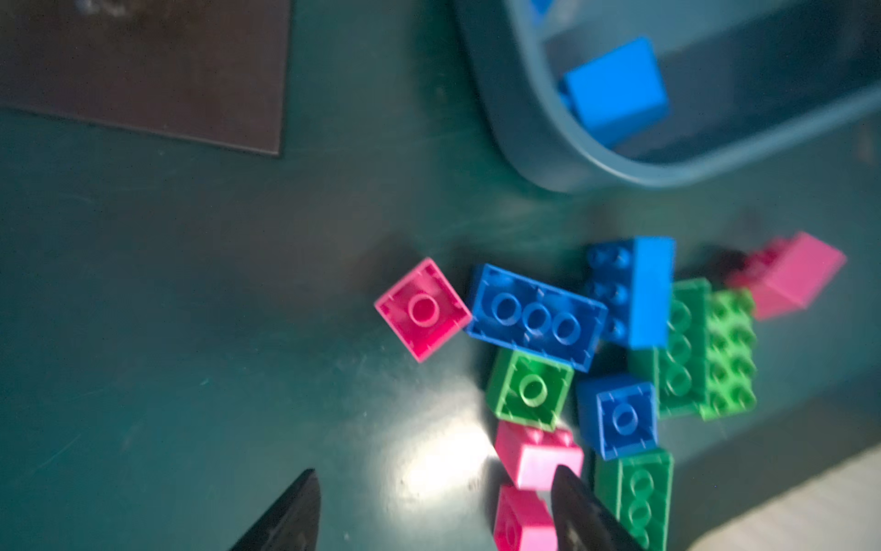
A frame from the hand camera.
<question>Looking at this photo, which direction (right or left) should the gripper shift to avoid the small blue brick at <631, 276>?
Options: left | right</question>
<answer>left</answer>
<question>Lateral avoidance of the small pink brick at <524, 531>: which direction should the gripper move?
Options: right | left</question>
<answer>left</answer>
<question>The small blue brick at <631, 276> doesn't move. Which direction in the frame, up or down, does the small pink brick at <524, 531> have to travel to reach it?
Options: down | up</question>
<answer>up</answer>
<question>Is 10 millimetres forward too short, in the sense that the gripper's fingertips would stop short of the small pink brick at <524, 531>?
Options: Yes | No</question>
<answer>Yes</answer>
